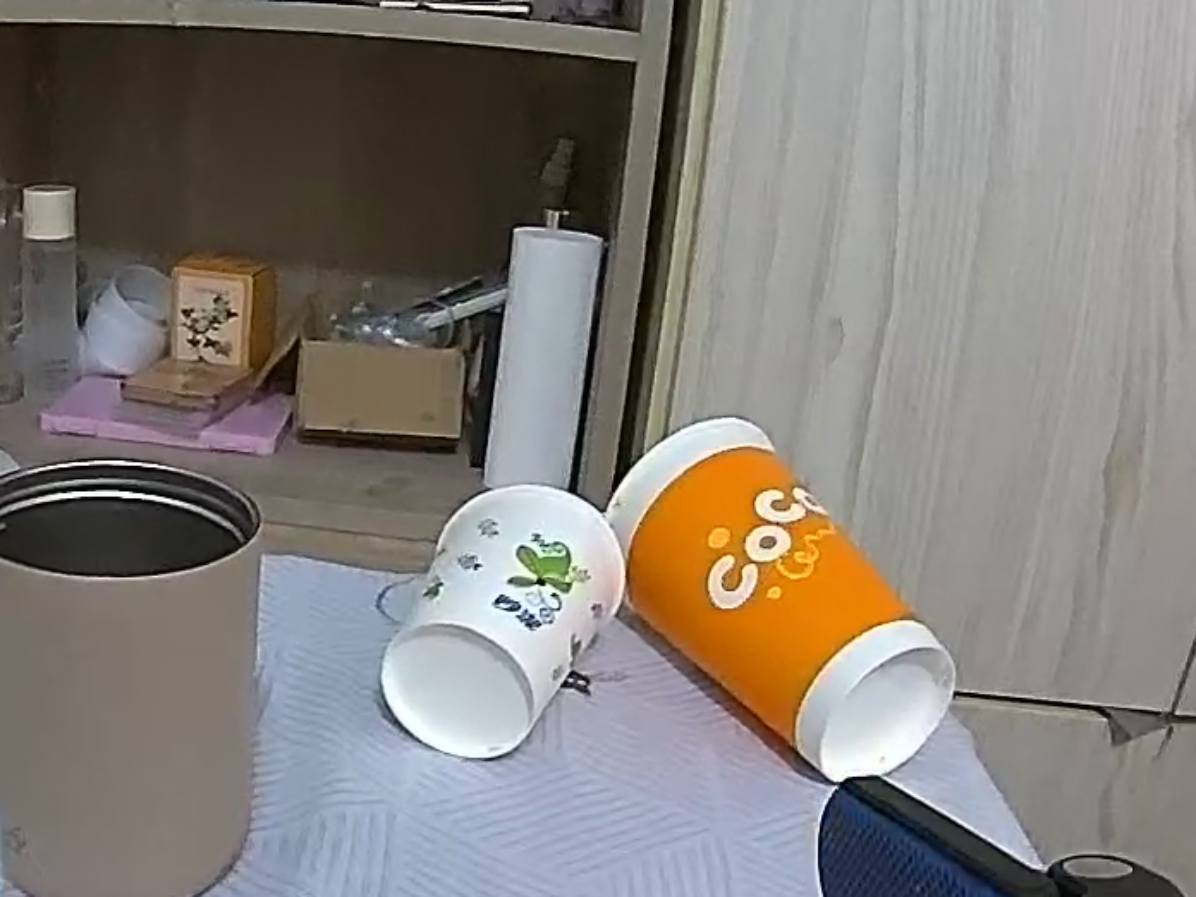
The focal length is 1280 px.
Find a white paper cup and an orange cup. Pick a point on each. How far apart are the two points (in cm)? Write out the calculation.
White paper cup: pixel (519, 588), depth ≈ 40.5 cm
Orange cup: pixel (748, 581), depth ≈ 43.1 cm
Difference in the image plane ≈ 8.2 cm
Depth difference = 43.1 − 40.5 = 2.6 cm
Distance = √(difference in the image plane² + depth difference²) = √(8.2² + 2.6²) = 8.6 cm
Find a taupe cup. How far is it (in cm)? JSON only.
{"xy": [109, 581], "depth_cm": 27.4}
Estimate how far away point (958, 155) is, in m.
0.635
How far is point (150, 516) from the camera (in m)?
0.320
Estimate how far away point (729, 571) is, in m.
0.438
